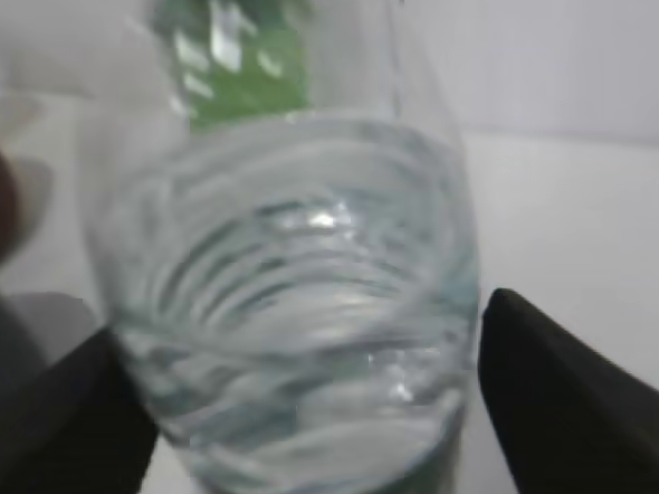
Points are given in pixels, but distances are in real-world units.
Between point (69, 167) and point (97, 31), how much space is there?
10.3 centimetres

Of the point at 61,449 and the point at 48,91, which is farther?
the point at 48,91

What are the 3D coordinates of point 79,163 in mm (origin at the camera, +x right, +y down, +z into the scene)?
(-150, -50, 331)

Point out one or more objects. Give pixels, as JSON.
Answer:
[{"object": "bottle", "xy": [299, 313]}]

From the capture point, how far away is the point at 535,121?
30.7 centimetres

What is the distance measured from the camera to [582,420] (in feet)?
0.26

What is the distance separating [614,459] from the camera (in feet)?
0.23

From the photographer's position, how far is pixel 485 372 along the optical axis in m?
0.12

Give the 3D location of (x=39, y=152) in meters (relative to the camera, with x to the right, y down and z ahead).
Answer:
(-0.186, -0.061, 0.355)

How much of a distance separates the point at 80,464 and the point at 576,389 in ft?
0.24

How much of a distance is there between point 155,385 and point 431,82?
252mm

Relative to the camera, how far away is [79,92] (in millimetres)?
411

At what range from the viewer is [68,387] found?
84mm

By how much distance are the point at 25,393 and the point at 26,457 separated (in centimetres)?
1.7

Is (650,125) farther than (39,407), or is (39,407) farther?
(650,125)

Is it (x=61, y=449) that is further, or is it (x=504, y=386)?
(x=504, y=386)

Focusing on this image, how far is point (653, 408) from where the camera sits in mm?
77

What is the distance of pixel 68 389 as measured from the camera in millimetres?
84
